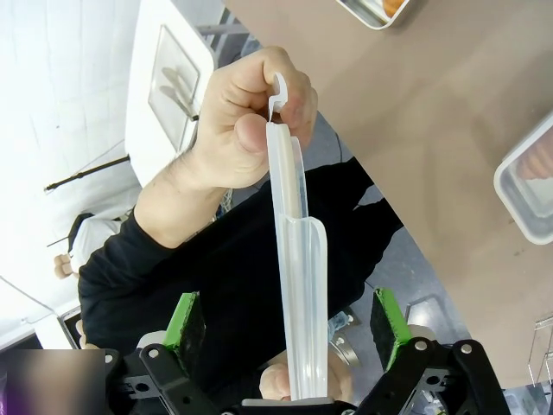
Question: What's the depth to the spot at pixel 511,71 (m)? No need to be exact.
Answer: Approximately 0.31 m

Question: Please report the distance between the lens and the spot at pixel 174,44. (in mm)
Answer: Approximately 909 mm

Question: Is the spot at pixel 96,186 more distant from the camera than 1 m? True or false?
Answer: True

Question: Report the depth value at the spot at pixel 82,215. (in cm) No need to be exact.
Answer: Approximately 265 cm

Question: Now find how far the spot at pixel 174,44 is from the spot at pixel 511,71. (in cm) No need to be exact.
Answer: Approximately 96 cm

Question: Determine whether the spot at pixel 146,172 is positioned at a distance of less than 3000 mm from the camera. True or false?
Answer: True

